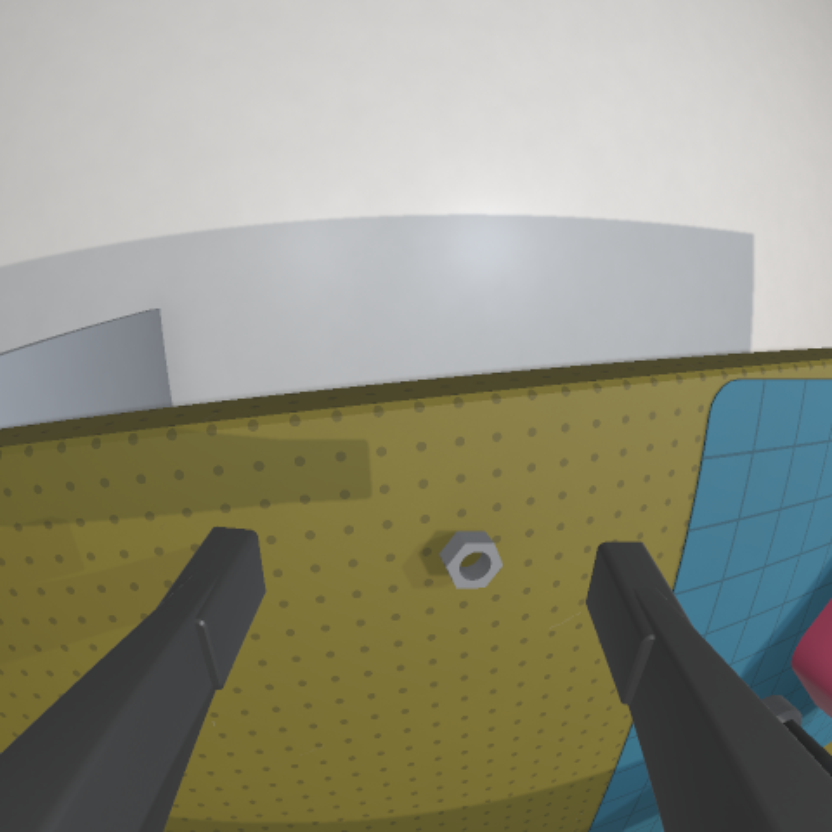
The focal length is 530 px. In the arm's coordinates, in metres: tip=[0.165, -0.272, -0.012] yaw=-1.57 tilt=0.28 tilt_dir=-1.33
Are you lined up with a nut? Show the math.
Nut: pixel (479, 567)
Spot straight below the gripper: (385, 487)
Error right in the picture ≈ 0.029 m
Error up in the picture ≈ -0.028 m
Picture right, in the arm's axes = (cos(yaw), sin(yaw)) = (cos(-1.57), sin(-1.57)) = (0.001, -1.000)
Picture up, in the arm's axes = (-sin(yaw), cos(yaw)) = (1.000, 0.001)
Move = error right * picture right + error up * picture up = 0.029 * (0.001, -1.000) + (-0.028) * (1.000, 0.001) = (-0.028, -0.029) m
Goal = tip + move = (0.165, -0.272) + (-0.028, -0.029) = (0.137, -0.301) m
Distance to move = sqrt((-0.028)^2 + (-0.029)^2) = 0.040 m
Lined up (within 0.02 m)? 0.040 >= 0.02, so no
